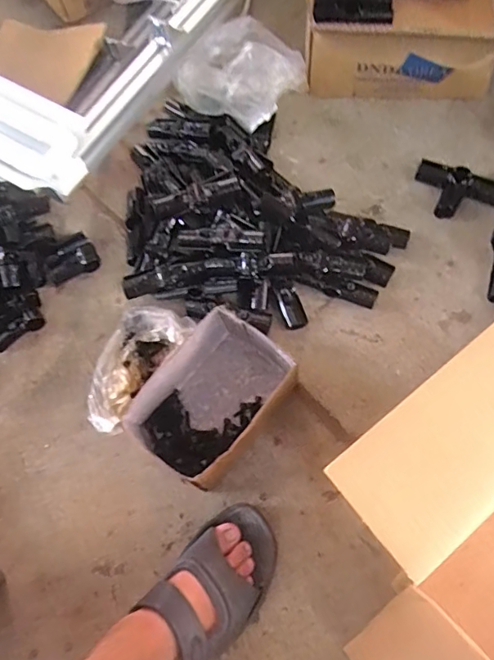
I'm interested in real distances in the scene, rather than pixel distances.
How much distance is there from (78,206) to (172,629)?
676 millimetres

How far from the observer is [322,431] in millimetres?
662

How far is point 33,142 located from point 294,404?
50.7cm

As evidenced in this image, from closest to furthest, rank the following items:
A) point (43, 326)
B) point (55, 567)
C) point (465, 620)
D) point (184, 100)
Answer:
point (465, 620), point (55, 567), point (43, 326), point (184, 100)

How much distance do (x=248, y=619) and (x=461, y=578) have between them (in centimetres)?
24.5

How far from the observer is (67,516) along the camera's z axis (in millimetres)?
654

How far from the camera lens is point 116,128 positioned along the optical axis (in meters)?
0.720

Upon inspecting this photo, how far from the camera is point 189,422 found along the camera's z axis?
676mm

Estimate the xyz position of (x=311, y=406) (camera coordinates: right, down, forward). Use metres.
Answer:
(0.089, 0.106, 0.673)

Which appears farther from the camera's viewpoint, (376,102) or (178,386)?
(376,102)

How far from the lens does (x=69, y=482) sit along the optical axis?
2.190ft

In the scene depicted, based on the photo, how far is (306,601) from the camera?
23.12 inches

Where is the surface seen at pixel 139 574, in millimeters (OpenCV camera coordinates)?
(-137, 311, 620)

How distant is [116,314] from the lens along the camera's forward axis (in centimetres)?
75.7

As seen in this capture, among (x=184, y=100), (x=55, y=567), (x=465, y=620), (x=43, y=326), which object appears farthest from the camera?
(x=184, y=100)

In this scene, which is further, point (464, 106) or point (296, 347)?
point (464, 106)

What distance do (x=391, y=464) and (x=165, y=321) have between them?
366 millimetres

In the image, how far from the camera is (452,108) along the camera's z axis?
2.918 feet

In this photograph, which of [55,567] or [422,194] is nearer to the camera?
[55,567]

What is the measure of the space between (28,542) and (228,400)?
1.060ft

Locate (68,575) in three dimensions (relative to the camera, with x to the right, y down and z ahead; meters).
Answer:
(-0.229, 0.315, 0.626)

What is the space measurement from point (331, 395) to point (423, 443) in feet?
0.629

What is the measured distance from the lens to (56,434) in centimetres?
69.4
